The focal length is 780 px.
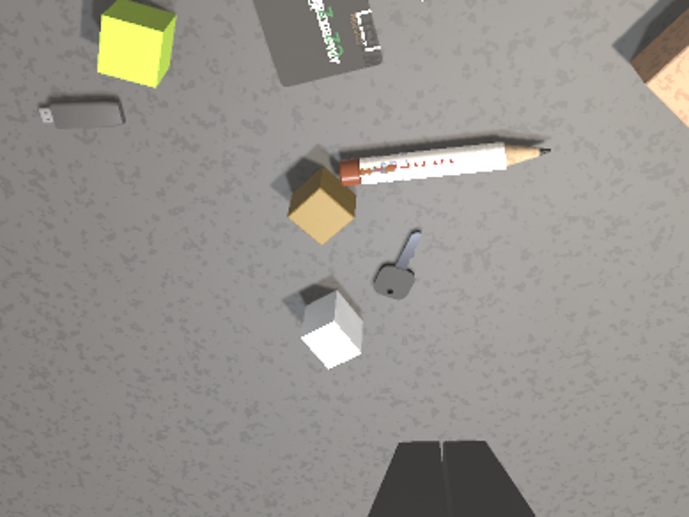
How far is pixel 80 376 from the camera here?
1.727ft

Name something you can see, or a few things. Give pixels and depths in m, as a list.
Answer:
- block (135,43): 0.368 m
- key (397,271): 0.462 m
- marker (434,163): 0.410 m
- cube (323,206): 0.414 m
- plug (84,114): 0.412 m

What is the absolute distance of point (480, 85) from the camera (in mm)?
400

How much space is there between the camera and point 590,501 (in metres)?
0.574

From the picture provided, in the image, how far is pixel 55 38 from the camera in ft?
1.306

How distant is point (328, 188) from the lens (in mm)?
415

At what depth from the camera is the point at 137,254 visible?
468mm

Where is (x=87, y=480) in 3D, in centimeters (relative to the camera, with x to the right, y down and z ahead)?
(-19.3, 16.8, 58.6)

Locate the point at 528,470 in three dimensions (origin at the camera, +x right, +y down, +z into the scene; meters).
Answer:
(0.135, 0.155, 0.558)

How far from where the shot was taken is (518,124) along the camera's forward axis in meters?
0.410

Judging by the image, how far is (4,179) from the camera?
0.445 metres
